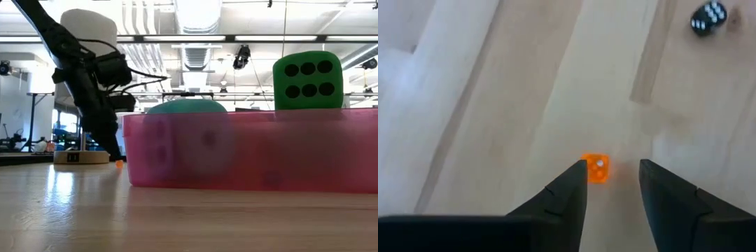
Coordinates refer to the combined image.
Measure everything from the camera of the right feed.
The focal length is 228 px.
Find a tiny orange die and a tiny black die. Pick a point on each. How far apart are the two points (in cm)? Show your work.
Tiny orange die: pixel (595, 168), depth ≈ 11.4 cm
Tiny black die: pixel (708, 17), depth ≈ 12.2 cm
Difference in the image plane ≈ 10.2 cm
Depth difference = 12.2 - 11.4 = 0.8 cm
Straight-line distance = √(difference in the image plane² + depth difference²) = √(10.2² + 0.8²) = 10.2 cm
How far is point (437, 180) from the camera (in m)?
0.123
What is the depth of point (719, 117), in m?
0.126
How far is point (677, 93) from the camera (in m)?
0.129
